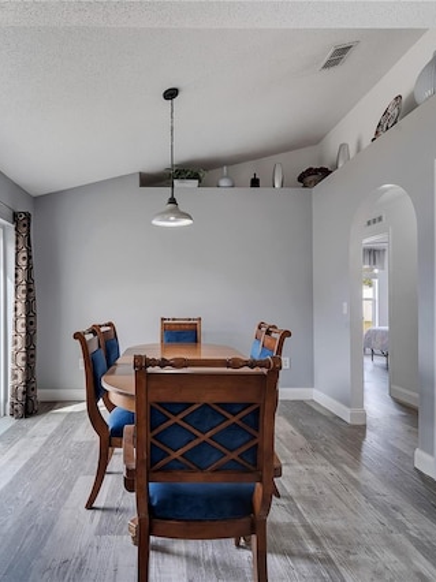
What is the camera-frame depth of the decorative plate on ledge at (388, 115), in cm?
295.9
